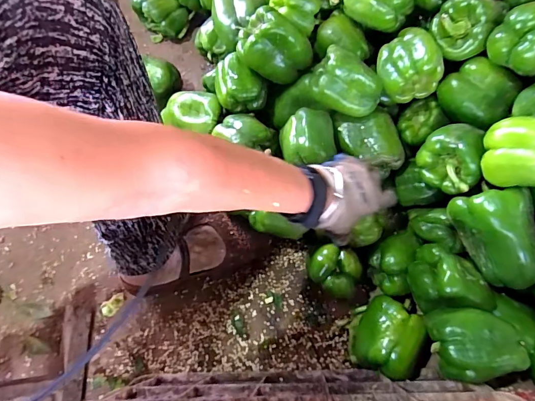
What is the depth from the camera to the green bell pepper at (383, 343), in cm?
54.6
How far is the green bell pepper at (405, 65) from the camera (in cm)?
54.2
